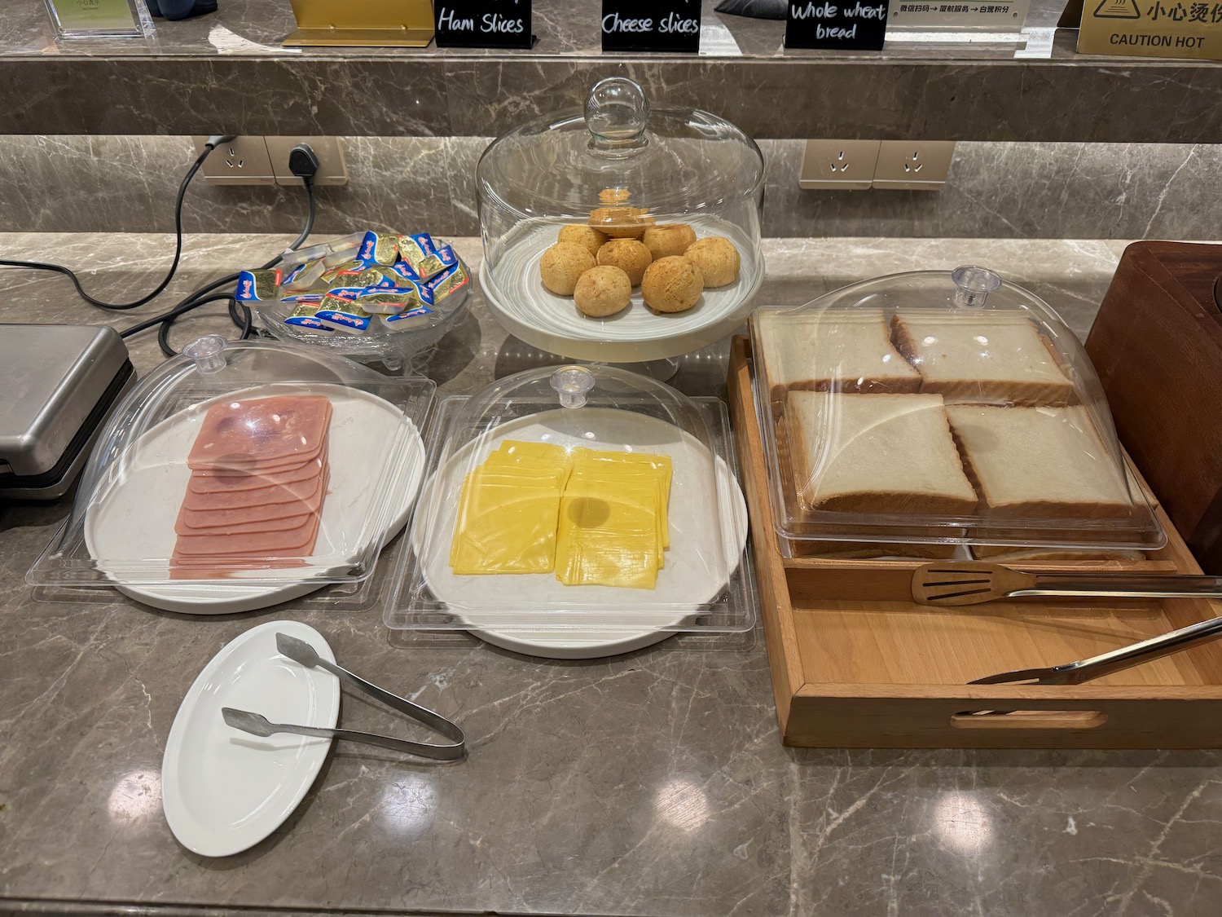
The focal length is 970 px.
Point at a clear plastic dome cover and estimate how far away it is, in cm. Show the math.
Pixel: (244, 472)
Endpoints: (36, 564), (424, 413)
Span in pixels = √((424 − 36)² + (564 − 413)²) = 416 px
Real span ≈ 36.0 cm
Depth = focal length × real span / span in pixels = 970 × 36.0 / 416 = 83.9 cm
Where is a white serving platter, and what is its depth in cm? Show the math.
Pixel: (168, 474)
Endpoints: (90, 550), (424, 457)
Span in pixels = √((424 − 90)² + (550 − 457)²) = 347 px
Real span ≈ 29.5 cm
Depth = focal length × real span / span in pixels = 970 × 29.5 / 347 = 82.5 cm
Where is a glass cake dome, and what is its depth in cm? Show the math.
Pixel: (628, 212)
Endpoints: (484, 236), (758, 217)
Span in pixels = √((758 − 484)² + (236 − 217)²) = 275 px
Real span ≈ 26.3 cm
Depth = focal length × real span / span in pixels = 970 × 26.3 / 275 = 92.8 cm
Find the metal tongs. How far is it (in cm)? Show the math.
Pixel: (373, 692)
Endpoints: (224, 707), (466, 738)
Span in pixels = √((466 − 224)² + (738 − 707)²) = 244 px
Real span ≈ 17.4 cm
Depth = focal length × real span / span in pixels = 970 × 17.4 / 244 = 69.2 cm
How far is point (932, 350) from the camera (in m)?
0.853
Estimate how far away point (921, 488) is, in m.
0.757
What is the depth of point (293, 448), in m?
0.847
